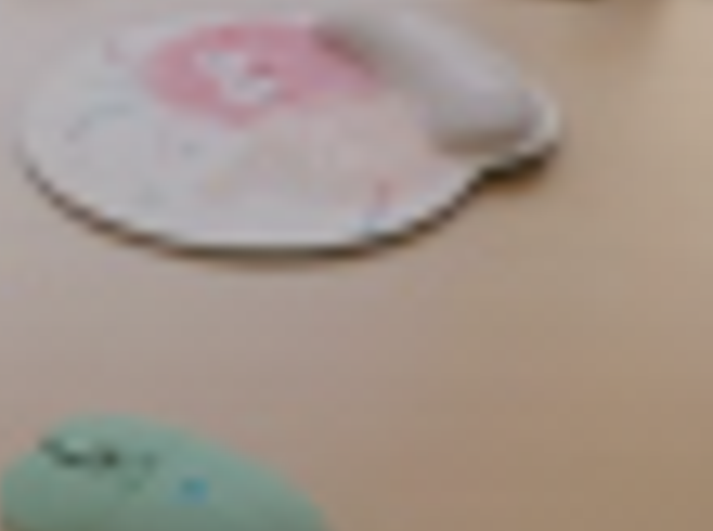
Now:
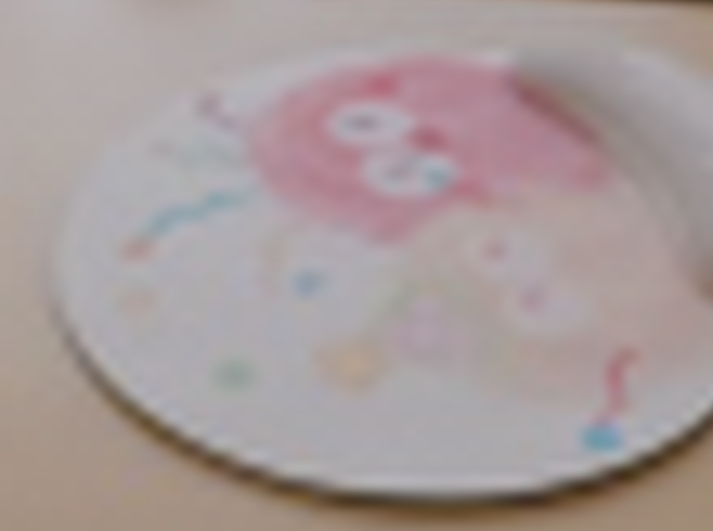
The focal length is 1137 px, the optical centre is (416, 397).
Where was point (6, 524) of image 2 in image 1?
[11, 276]
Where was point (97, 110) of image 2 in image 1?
[27, 55]
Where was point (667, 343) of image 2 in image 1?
[414, 175]
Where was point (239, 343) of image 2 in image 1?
[147, 181]
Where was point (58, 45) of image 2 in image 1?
out of view
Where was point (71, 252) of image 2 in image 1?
[29, 135]
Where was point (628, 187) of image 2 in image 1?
[393, 95]
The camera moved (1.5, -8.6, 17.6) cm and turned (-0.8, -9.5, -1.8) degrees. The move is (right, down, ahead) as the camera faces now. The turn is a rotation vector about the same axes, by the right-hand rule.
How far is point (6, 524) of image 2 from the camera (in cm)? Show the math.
Match in image 1: (11, 276)
Lens distortion: too large to triangulate
Depth by eye ≈ 25.7 cm
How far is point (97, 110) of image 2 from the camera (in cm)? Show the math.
Match in image 1: (27, 55)
Lens distortion: too large to triangulate
Depth by eye ≈ 40.5 cm
